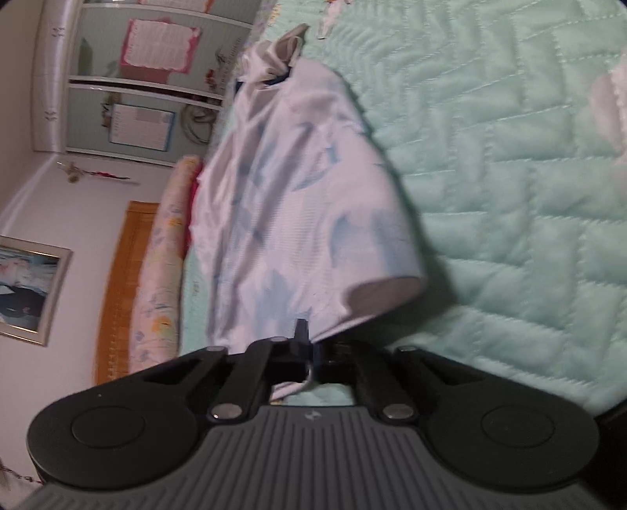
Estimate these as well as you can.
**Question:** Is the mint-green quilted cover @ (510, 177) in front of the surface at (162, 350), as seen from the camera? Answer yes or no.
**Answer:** Yes

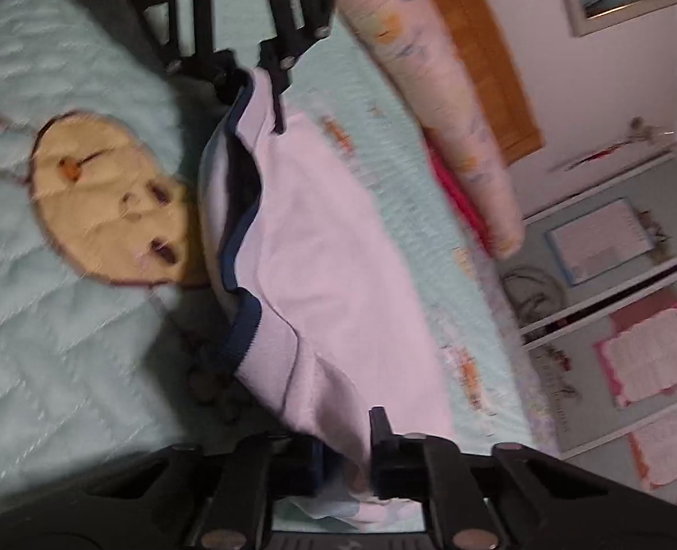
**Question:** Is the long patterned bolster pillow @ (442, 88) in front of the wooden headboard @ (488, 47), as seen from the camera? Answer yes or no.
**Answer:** Yes

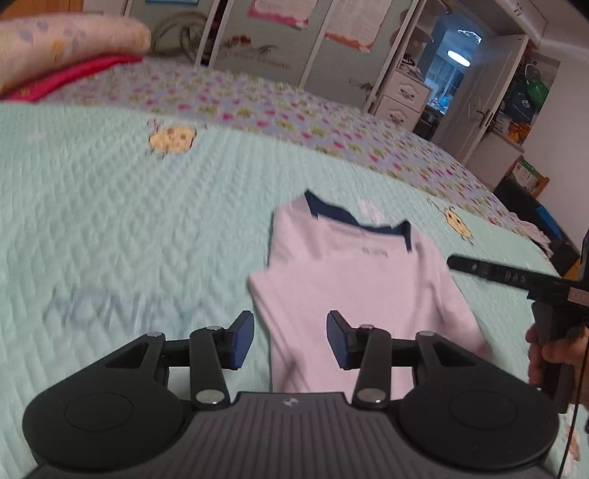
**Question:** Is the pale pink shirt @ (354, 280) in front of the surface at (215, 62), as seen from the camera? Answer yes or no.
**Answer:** Yes

